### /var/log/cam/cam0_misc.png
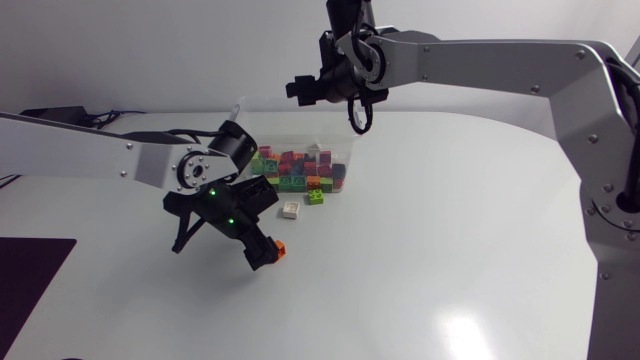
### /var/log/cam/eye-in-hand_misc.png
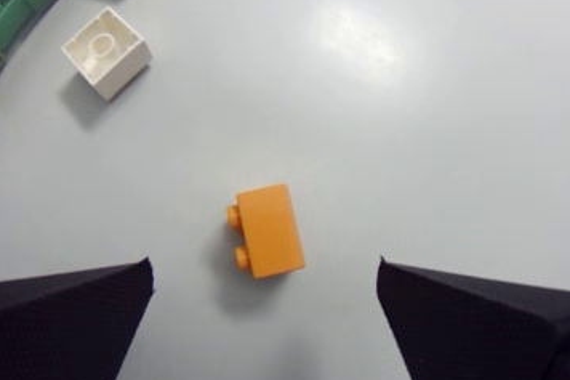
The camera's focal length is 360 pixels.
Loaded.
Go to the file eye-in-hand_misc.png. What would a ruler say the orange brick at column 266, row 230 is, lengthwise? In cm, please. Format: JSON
{"value_cm": 3.2}

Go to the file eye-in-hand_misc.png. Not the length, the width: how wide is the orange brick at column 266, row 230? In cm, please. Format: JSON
{"value_cm": 2.0}

